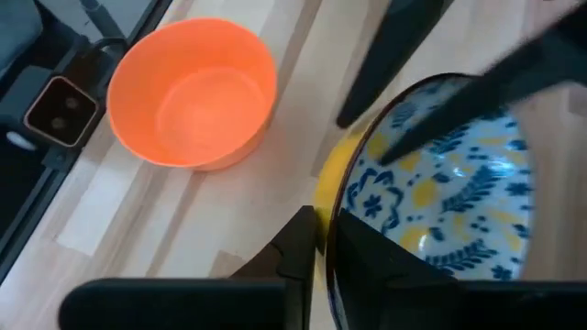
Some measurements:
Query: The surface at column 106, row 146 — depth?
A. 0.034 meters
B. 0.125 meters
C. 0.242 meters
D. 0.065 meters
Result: C.
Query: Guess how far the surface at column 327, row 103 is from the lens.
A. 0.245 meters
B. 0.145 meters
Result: A.
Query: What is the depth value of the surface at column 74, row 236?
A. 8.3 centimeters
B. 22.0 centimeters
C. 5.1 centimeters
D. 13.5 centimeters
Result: B.
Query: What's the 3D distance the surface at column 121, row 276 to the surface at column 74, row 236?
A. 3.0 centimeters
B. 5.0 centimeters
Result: B.
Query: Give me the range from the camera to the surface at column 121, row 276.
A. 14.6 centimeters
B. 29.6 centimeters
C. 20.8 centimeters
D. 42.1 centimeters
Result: C.
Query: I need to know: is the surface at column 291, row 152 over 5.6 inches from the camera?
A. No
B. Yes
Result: B.
